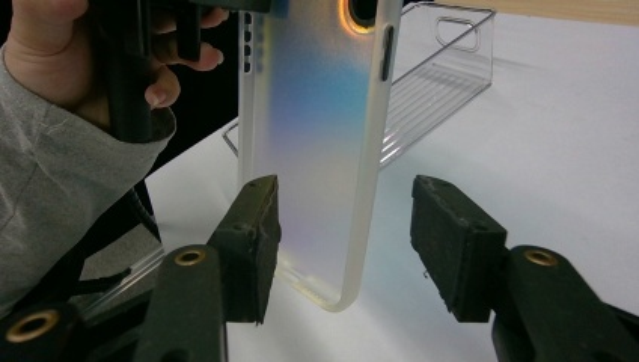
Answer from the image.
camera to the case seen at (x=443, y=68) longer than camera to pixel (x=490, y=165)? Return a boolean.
True
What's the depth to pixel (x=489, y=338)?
18.6 centimeters.
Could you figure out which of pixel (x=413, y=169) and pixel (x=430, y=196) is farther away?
Pixel (x=413, y=169).
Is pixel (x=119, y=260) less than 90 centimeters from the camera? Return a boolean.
False
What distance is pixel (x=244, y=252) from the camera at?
7.0 centimeters.
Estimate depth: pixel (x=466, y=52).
34.2 centimeters.
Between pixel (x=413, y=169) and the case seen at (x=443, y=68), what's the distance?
15.7 centimeters.
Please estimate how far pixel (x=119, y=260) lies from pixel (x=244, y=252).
138.1 centimeters.
